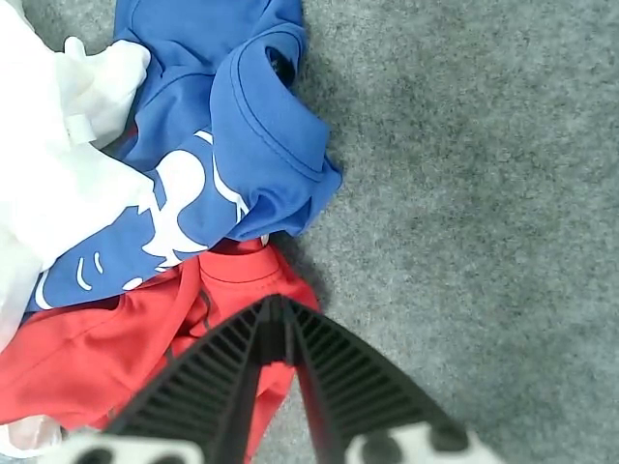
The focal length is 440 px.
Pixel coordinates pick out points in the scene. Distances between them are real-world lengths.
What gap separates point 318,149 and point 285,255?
0.085 metres

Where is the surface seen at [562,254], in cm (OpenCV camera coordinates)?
(14.6, 1.2, 25.2)

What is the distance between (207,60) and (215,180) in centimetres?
8.9

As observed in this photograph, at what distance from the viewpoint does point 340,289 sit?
267mm

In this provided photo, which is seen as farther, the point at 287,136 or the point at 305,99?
the point at 305,99

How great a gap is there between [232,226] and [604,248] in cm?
20.9

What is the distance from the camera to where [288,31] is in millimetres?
233

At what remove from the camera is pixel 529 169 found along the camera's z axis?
9.92 inches

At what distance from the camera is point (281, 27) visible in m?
0.233

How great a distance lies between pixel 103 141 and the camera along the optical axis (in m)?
0.247

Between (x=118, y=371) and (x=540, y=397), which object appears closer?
(x=118, y=371)

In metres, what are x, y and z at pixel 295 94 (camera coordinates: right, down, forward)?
(-0.008, -0.084, 0.265)

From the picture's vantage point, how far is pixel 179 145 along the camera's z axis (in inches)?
9.27

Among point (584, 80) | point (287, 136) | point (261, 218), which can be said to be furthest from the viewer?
point (584, 80)

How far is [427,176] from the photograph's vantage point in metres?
0.258

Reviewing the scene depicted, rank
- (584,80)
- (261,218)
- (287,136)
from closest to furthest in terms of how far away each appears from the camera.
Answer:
(287,136) < (261,218) < (584,80)

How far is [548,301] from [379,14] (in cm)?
19.4

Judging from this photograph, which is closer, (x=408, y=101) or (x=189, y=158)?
(x=189, y=158)

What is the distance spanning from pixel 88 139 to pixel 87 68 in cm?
4.9

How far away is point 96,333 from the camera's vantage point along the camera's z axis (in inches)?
9.07

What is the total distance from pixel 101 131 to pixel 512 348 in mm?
264

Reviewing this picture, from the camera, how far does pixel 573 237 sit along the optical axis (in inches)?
9.89

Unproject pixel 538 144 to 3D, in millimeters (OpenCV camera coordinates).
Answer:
(131, -51, 251)
